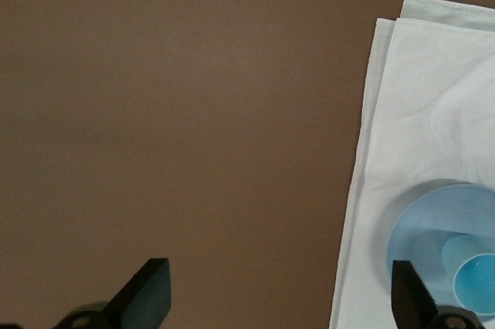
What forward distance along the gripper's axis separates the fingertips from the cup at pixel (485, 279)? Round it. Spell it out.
Twenty-nine centimetres
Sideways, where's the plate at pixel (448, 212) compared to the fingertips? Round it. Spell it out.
Right twenty centimetres
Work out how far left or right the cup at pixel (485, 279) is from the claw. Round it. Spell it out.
Right twenty-three centimetres
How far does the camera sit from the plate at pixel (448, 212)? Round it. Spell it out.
Fifty centimetres
